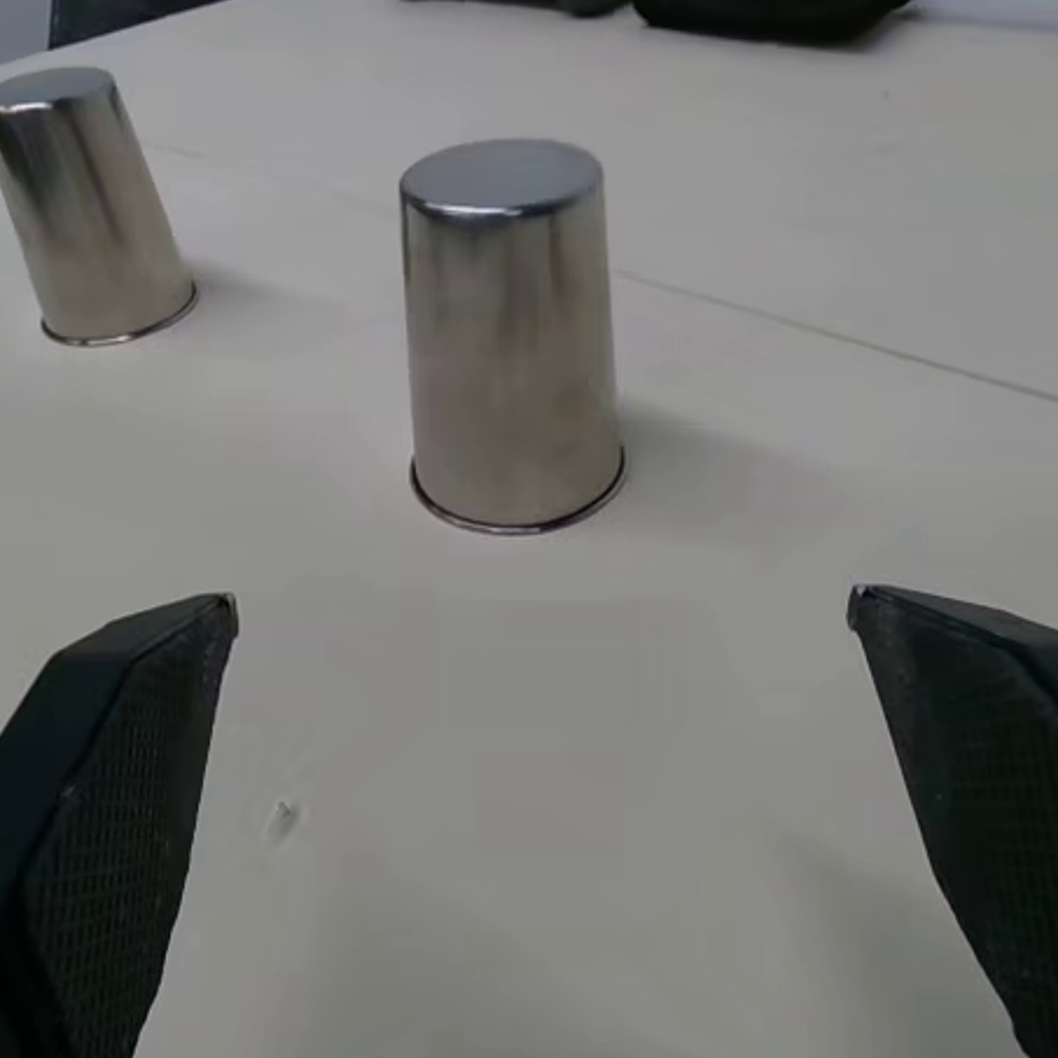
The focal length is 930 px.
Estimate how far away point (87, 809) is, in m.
0.065
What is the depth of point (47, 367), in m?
0.318
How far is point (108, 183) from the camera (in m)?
0.303
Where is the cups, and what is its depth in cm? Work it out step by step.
Location: (514, 342)
Endpoints: (407, 341), (610, 331)
Apparent size = √((610 − 407)² + (341 − 331)²) = 203 px
Real size ≈ 4.8 cm
Distance from the camera = focal length × real size / apparent size = 930 × 4.8 / 203 = 22.0 cm
